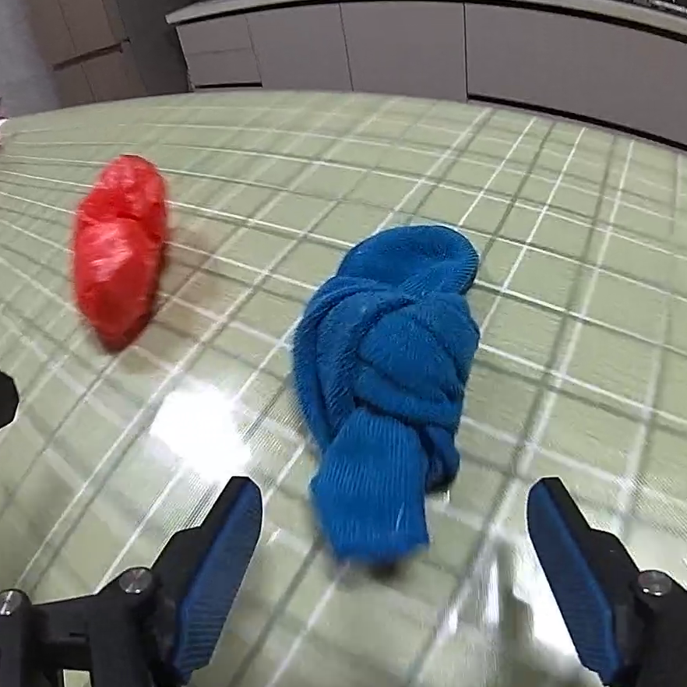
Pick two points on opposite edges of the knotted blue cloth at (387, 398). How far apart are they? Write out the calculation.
Actual span ≈ 5.4 cm
Edge pixels: (296, 398), (464, 398)
Span in the image = 464 − 296 = 168 px
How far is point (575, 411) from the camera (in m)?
0.159
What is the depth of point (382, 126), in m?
0.304
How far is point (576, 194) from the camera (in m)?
0.237
